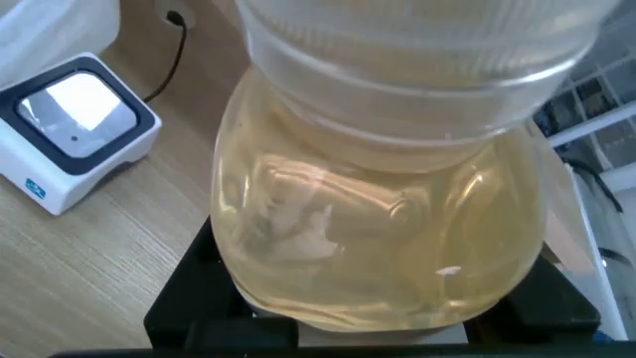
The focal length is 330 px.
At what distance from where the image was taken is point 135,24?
1.341 feet

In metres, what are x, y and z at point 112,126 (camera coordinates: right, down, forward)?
(-0.179, -0.046, 0.283)

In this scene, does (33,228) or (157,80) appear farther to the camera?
(157,80)

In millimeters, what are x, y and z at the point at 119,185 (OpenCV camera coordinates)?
(-201, 7, 329)

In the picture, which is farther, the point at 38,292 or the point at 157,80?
the point at 157,80

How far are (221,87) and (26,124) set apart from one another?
25.5cm

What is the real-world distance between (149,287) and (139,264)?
2.5 cm

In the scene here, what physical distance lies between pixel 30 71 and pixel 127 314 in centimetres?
22.0

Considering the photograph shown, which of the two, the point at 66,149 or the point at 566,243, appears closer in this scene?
the point at 66,149

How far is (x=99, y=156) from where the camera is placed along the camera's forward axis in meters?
0.264

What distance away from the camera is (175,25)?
1.483 feet

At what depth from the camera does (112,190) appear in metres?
0.324

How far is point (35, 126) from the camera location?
0.815 ft

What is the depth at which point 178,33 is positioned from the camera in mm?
451

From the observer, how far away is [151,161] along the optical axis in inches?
14.11

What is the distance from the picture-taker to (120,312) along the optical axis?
0.956ft

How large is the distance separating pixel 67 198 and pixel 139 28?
26.1 cm

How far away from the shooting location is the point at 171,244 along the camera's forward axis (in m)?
0.341

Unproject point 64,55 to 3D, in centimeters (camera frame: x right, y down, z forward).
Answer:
(-21.4, -10.5, 27.2)

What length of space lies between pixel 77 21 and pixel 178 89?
0.147m

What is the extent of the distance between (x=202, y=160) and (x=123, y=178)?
0.301ft
